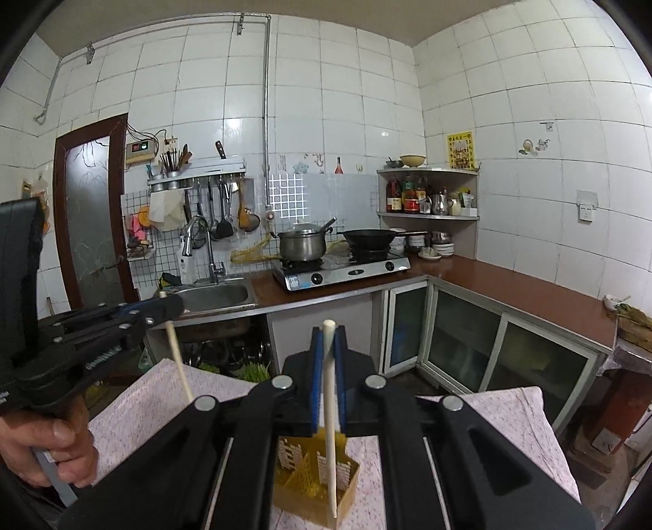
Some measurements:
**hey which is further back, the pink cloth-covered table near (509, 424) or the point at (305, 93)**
the point at (305, 93)

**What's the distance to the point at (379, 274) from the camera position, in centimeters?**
132.9 centimeters

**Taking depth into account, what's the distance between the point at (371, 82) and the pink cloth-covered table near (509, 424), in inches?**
85.0 inches

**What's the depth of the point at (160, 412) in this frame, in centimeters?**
41.8 centimeters

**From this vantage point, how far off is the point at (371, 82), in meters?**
1.550 meters

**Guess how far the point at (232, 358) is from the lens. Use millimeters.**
1348 millimeters

